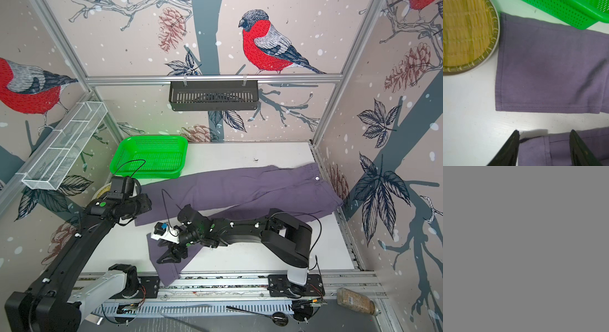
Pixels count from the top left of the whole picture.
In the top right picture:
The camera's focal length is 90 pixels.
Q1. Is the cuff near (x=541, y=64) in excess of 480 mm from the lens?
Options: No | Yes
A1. No

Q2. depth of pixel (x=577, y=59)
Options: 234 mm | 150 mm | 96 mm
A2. 234 mm

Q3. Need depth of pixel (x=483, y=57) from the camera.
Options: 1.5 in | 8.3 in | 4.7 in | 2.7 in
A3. 8.3 in

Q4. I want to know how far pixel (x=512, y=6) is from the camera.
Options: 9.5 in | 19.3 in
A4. 9.5 in

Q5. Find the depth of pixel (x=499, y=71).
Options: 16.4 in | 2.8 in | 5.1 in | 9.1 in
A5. 9.1 in

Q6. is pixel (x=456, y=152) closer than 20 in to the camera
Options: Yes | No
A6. Yes

